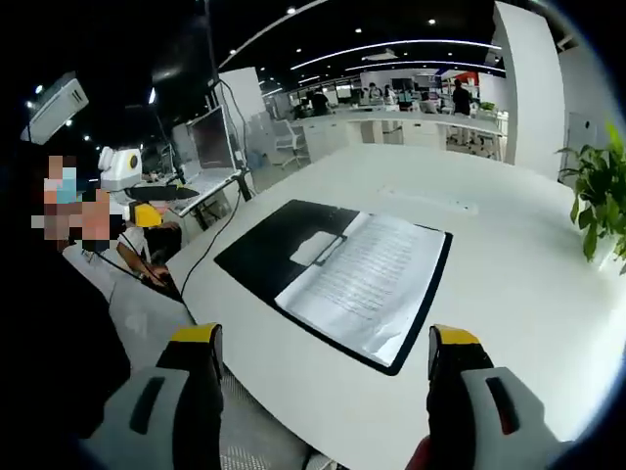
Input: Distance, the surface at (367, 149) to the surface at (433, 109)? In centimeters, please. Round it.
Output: ~338 centimeters
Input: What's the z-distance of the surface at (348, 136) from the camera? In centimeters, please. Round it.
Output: ~248 centimeters
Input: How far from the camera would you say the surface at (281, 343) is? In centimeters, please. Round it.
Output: ~28 centimeters
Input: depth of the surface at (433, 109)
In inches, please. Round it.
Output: ~116 inches
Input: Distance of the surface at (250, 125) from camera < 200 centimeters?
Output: no
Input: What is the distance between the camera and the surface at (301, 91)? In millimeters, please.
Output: ~4406 millimeters
